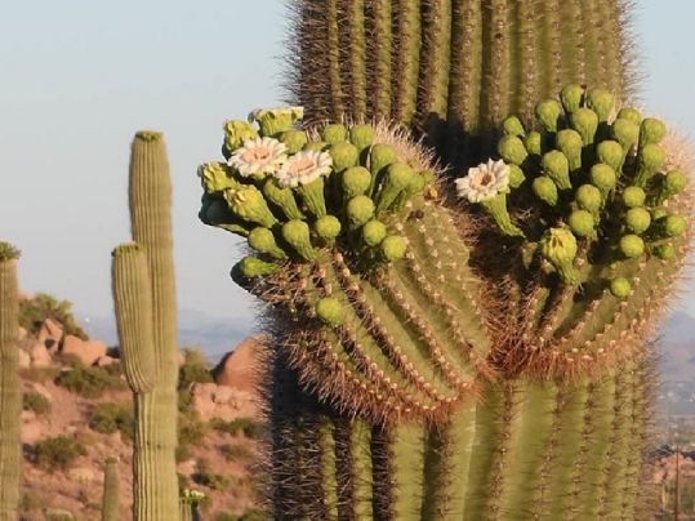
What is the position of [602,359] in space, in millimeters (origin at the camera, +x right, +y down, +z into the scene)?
(803, 310, 4632)

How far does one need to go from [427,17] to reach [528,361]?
1.24 m

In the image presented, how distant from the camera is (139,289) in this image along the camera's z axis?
4.46 meters

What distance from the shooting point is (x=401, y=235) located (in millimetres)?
4109

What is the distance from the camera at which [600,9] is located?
516cm

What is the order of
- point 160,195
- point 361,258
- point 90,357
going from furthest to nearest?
point 90,357, point 160,195, point 361,258

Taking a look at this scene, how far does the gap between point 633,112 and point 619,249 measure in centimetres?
41

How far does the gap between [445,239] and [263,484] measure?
5.40ft

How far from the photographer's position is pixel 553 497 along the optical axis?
4.87 metres

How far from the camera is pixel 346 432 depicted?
15.7 ft

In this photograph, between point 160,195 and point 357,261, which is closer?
point 357,261

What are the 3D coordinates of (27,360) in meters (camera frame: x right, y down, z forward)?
(-5.70, 1.78, 26.30)

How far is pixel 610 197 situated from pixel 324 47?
54.2 inches

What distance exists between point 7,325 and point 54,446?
1755 cm

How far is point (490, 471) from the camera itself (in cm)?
475

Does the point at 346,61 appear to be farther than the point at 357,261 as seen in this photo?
Yes

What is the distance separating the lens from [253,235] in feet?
13.1

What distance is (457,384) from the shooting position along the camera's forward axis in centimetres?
448

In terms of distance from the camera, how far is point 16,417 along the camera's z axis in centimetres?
611

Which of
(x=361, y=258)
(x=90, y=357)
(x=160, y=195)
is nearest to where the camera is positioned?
(x=361, y=258)

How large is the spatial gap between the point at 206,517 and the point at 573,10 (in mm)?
17186

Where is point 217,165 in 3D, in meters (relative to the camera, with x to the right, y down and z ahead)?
(-0.36, -0.26, 4.06)
